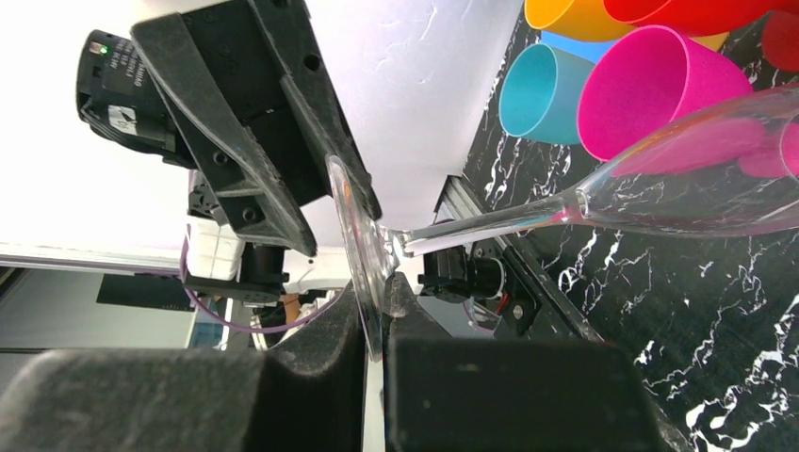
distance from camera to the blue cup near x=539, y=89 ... 15.6 in
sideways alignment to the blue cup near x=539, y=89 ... 5.8 in to the right
